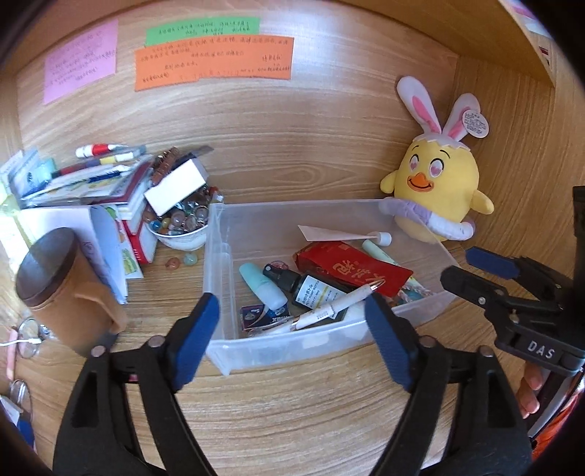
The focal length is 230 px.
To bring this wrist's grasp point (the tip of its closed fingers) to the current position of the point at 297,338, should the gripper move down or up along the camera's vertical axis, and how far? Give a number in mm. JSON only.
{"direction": "down", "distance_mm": 33}

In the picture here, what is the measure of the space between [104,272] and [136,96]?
0.735 feet

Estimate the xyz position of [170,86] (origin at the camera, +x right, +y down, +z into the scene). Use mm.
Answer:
(-156, -192, 209)

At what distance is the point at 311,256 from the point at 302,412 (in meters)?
0.165

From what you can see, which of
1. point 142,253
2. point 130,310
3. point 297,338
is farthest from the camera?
point 142,253

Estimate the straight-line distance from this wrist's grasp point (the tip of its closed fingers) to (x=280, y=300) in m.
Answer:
0.091

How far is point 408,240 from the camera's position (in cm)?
28.4

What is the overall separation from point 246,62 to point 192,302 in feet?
0.986

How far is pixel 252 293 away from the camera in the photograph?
0.811 feet

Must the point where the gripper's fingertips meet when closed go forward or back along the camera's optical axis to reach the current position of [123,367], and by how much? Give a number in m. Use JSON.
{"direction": "back", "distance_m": 0.078}

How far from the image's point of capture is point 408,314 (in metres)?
0.173

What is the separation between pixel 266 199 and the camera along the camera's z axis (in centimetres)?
35.9

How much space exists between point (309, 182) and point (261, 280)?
0.196 m

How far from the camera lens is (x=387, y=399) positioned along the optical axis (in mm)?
159

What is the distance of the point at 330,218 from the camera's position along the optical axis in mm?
283

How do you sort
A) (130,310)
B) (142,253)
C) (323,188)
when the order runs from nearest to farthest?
(130,310) → (142,253) → (323,188)

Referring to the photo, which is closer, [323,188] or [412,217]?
[412,217]

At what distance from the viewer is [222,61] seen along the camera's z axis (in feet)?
0.685

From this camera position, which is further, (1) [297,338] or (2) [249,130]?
(2) [249,130]

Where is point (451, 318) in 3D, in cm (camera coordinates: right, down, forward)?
(21.2, 10.9, 22.9)

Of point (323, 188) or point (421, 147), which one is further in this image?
point (323, 188)

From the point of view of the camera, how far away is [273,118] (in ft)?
0.921

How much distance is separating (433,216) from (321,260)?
0.172 metres

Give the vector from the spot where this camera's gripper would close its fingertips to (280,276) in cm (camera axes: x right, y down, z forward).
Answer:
(-1.2, 0.6, 9.8)

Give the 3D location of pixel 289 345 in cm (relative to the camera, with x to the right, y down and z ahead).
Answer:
(-0.2, 7.7, 14.7)

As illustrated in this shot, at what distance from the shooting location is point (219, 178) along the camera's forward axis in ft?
1.033

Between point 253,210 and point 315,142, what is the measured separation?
15.5 centimetres
